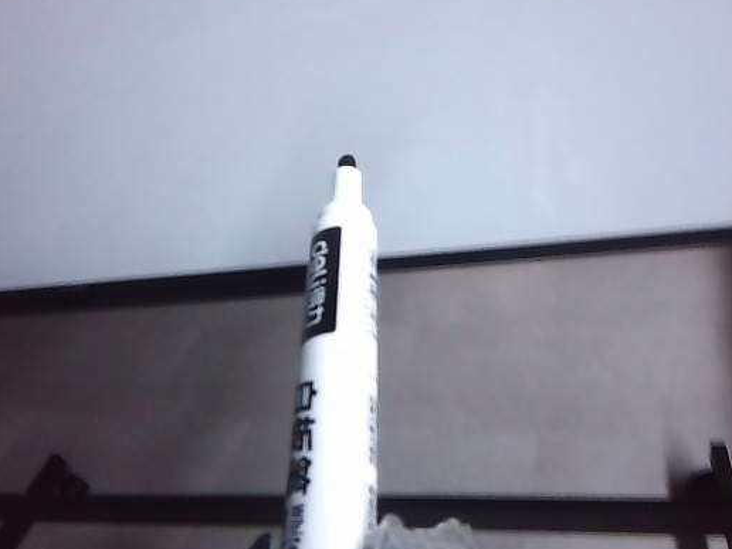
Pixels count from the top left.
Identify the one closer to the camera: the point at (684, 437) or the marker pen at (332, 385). The marker pen at (332, 385)
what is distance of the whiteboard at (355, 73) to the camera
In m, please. Approx. 0.426 m
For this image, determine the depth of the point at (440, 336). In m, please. Approx. 1.418 m
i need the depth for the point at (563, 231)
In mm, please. Approx. 468 mm
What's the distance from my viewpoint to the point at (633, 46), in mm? Approx. 382 mm
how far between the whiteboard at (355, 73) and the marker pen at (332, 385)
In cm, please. Approx. 35.4 cm
